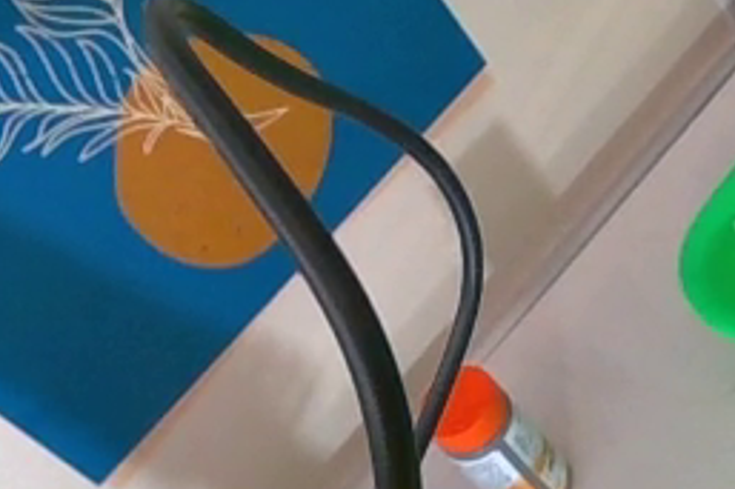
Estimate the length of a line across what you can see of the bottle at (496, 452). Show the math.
True size: about 4.8 cm
Edges: (469, 477), (528, 424)
Size in the image = sqrt((528 - 469)^2 + (477 - 424)^2) = 79 px
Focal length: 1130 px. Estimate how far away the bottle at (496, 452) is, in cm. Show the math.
Distance = focal length * true size / size in the image = 1130 * 4.8 / 79 = 68.7 cm
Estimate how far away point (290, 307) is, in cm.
81.5
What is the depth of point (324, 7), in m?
0.762
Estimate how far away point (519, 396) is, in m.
0.792
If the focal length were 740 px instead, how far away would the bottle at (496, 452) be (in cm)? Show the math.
Distance = focal length * true size / size in the image = 740 * 4.8 / 79 = 45.0 cm
